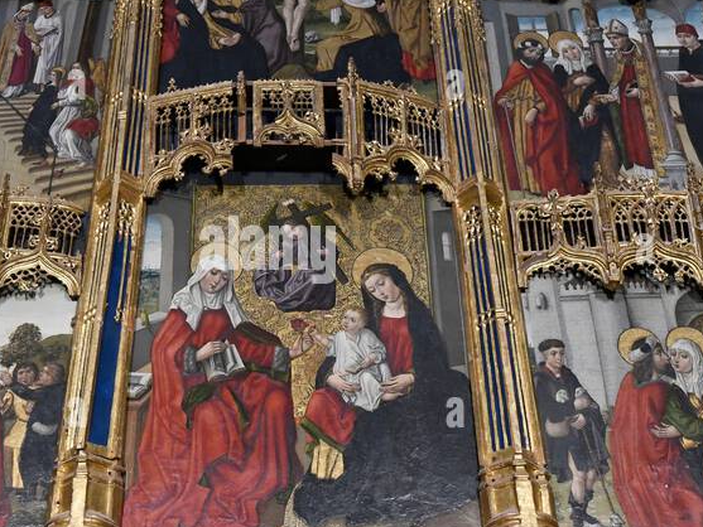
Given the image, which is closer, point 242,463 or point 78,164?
point 242,463

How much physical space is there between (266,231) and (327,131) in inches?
30.4

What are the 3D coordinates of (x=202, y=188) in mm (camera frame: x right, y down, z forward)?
(-863, -433, 7554)

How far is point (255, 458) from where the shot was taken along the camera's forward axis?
6364 millimetres

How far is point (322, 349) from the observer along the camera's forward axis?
269 inches

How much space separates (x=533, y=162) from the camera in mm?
7766

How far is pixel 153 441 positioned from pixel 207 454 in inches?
11.1

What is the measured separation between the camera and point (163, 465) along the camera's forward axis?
631 centimetres

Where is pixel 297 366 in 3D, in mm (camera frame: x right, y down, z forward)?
(-282, 532, 6747)

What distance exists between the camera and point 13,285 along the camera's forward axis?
22.9ft

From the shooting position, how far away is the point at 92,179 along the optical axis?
747cm

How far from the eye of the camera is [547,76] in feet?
27.2

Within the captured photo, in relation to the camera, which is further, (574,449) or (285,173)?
(285,173)

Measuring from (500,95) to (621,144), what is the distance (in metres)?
0.80

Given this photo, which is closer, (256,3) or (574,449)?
(574,449)

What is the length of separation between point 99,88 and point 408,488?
3.32m

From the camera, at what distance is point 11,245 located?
7.07m

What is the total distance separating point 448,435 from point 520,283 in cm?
103

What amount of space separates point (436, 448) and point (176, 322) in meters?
1.52

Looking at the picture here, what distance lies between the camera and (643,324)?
703cm

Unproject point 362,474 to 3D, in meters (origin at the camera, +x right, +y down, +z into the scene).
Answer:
(0.05, 1.03, 6.34)
